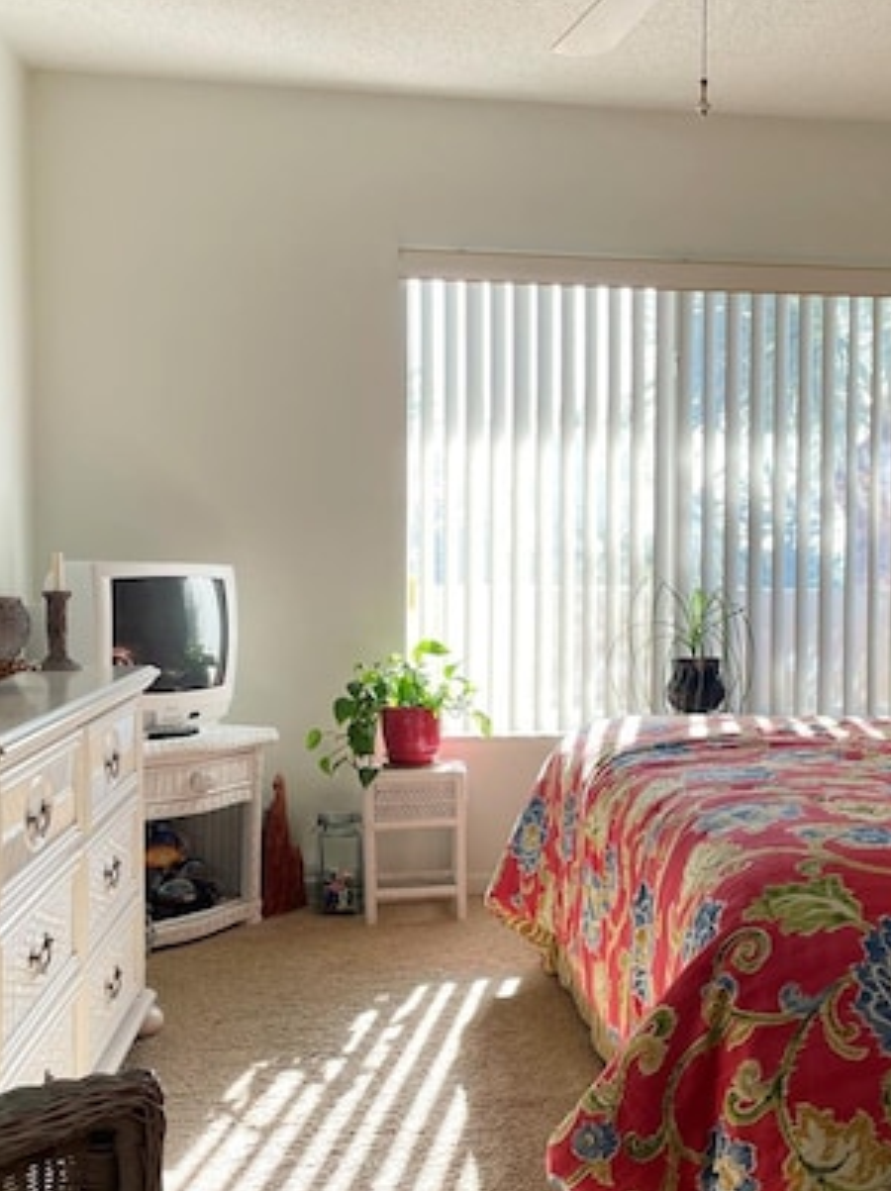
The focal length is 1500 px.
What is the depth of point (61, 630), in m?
3.518
